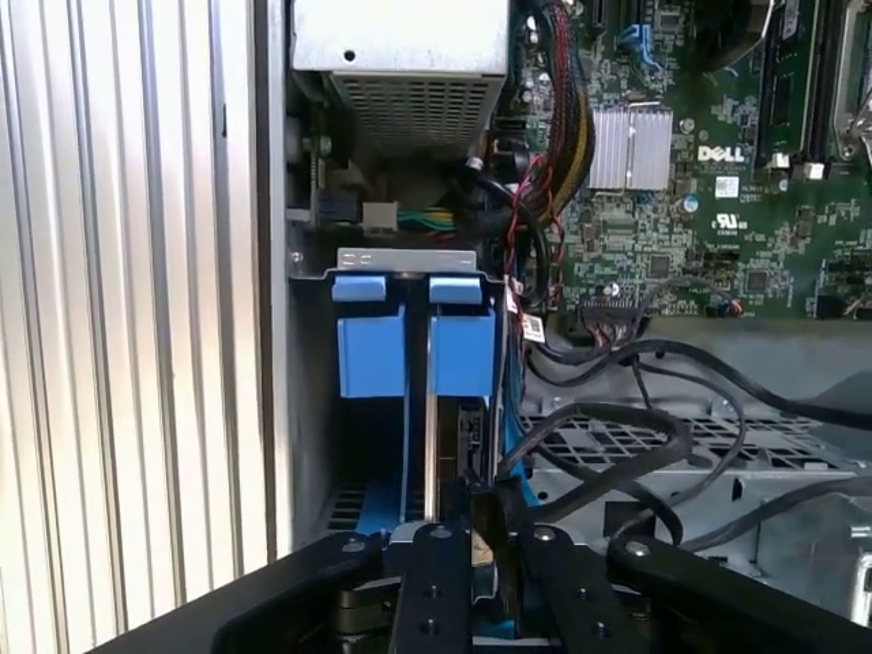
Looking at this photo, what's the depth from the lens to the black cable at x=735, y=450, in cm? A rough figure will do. Approximately 24 centimeters.
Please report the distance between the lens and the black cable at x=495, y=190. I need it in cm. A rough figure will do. Approximately 23 centimeters.
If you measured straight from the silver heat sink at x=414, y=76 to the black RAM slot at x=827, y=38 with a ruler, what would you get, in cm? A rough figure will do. Approximately 26 centimeters.
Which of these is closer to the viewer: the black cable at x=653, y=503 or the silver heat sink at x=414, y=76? The silver heat sink.
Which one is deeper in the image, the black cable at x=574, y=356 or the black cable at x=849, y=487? The black cable at x=574, y=356.
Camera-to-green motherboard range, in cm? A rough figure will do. Approximately 31 centimeters.
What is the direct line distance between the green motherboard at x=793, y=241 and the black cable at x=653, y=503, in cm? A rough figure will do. Approximately 19 centimeters.
